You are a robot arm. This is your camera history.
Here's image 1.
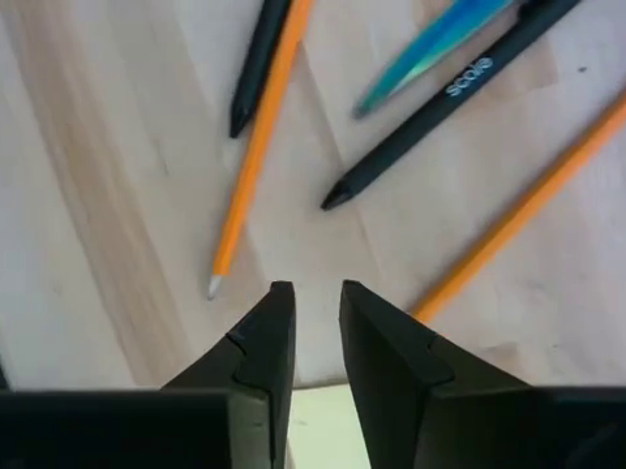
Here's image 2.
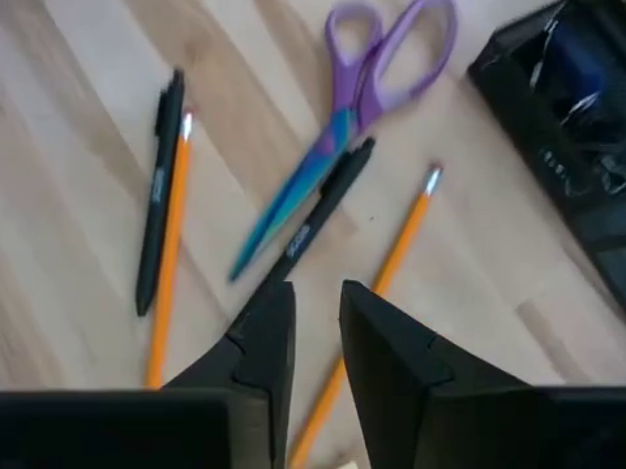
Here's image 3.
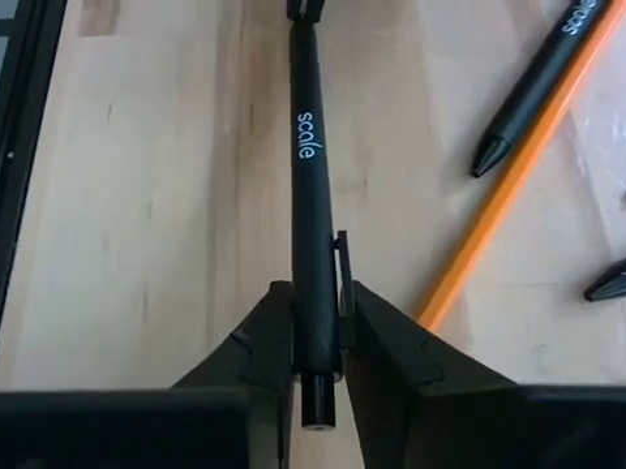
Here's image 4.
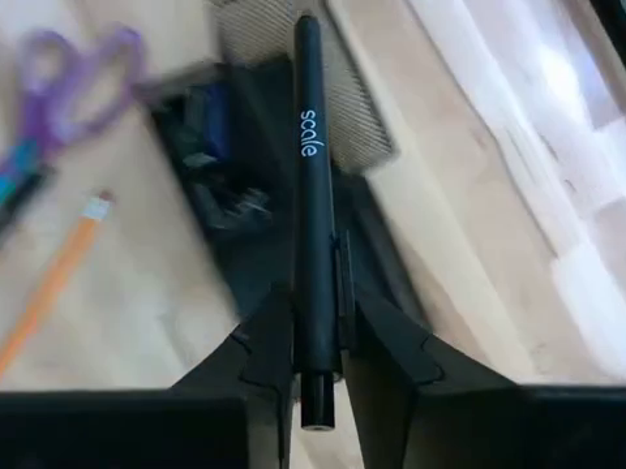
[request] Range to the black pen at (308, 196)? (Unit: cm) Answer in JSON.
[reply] {"result_cm": 10.7}
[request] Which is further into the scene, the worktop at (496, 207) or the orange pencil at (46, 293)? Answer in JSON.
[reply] {"result": "worktop"}
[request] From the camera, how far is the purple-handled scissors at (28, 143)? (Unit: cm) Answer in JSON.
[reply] {"result_cm": 26.2}
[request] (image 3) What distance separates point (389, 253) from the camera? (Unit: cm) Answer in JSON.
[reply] {"result_cm": 13.2}
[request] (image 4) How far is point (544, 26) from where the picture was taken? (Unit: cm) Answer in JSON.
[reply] {"result_cm": 33.8}
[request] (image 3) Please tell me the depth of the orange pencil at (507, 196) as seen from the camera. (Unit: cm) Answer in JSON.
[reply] {"result_cm": 13.6}
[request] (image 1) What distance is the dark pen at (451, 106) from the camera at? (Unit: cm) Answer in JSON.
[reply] {"result_cm": 16.3}
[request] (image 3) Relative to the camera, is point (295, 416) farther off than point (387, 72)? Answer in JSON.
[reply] {"result": false}
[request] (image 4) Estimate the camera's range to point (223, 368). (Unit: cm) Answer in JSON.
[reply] {"result_cm": 6.3}
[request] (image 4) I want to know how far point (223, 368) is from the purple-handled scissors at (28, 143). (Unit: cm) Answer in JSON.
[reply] {"result_cm": 27.4}
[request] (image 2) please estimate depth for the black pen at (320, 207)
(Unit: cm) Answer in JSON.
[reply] {"result_cm": 23.3}
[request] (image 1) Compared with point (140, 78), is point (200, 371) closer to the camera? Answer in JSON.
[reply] {"result": true}
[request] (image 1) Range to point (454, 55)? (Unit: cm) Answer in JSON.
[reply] {"result_cm": 16.7}
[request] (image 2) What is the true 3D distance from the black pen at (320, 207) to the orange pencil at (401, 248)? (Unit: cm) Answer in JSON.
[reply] {"result_cm": 4.9}
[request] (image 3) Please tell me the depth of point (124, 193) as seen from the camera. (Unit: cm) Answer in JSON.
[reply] {"result_cm": 13.7}
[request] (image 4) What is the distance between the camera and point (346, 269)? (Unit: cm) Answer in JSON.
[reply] {"result_cm": 10.0}
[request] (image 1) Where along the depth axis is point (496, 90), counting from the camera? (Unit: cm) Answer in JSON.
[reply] {"result_cm": 16.7}
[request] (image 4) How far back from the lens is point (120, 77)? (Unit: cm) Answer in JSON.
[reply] {"result_cm": 27.8}
